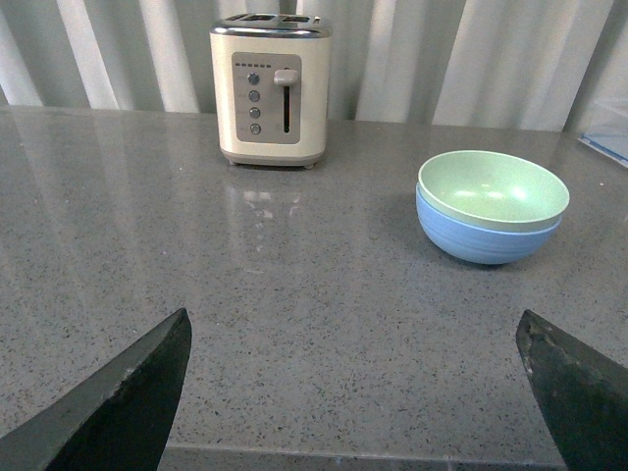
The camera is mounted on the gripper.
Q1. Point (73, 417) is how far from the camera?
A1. around 6 centimetres

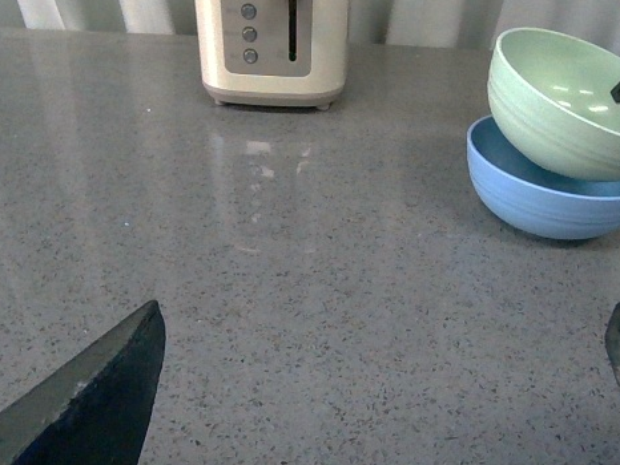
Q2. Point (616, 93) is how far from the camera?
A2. around 37 centimetres

